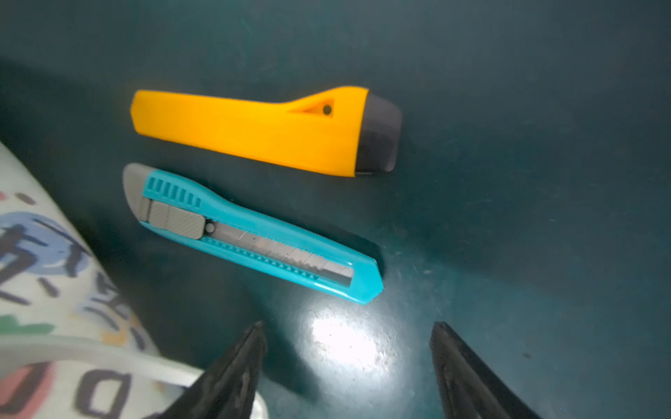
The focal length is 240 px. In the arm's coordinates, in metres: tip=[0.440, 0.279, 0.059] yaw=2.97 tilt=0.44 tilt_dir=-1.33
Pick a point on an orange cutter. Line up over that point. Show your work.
Orange cutter: at (253, 127)
Going straight down, the gripper lands at: (351, 304)
Offset right in the image ≈ -0.052 m
Offset up in the image ≈ 0.086 m
Image right, in the arm's axes = (cos(yaw), sin(yaw)) = (cos(2.97), sin(2.97)) = (-0.985, 0.171)
Image up, in the arm's axes = (-sin(yaw), cos(yaw)) = (-0.171, -0.985)
Move = offset right × image right + offset up × image up = -0.052 × (-0.985, 0.171) + 0.086 × (-0.171, -0.985) = (0.037, -0.094) m
Target = tip + move = (0.440, 0.279) + (0.037, -0.094) = (0.477, 0.185) m
Distance to move = √(0.037² + (-0.094)²) = 0.101 m
Already lined up (within 0.02 m)? 0.101 ≥ 0.02, so no
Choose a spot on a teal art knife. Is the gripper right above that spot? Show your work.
Teal art knife: at (253, 236)
Going straight down, the gripper lands at: (351, 304)
Offset right in the image ≈ -0.056 m
Offset up in the image ≈ 0.032 m
Image right, in the arm's axes = (cos(yaw), sin(yaw)) = (cos(2.97), sin(2.97)) = (-0.985, 0.171)
Image up, in the arm's axes = (-sin(yaw), cos(yaw)) = (-0.171, -0.985)
Move = offset right × image right + offset up × image up = -0.056 × (-0.985, 0.171) + 0.032 × (-0.171, -0.985) = (0.050, -0.041) m
Target = tip + move = (0.440, 0.279) + (0.050, -0.041) = (0.490, 0.238) m
Distance to move = √(0.050² + (-0.041)²) = 0.065 m
Lined up (within 0.02 m)? 0.065 ≥ 0.02, so no
